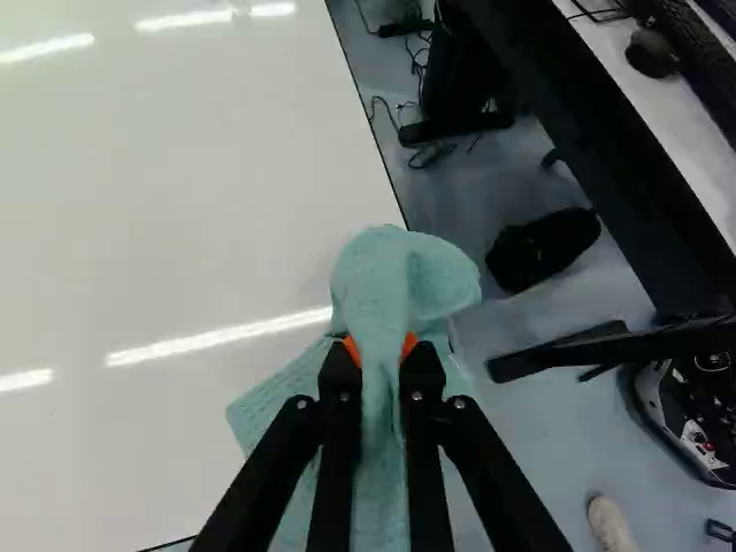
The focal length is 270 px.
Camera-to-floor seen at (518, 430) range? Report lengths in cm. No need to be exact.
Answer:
94 cm.
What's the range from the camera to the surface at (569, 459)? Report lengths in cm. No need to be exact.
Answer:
93 cm.
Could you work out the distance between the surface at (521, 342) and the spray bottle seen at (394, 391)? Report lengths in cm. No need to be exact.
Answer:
No spray bottle visible.
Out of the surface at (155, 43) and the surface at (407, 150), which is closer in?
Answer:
The surface at (155, 43).
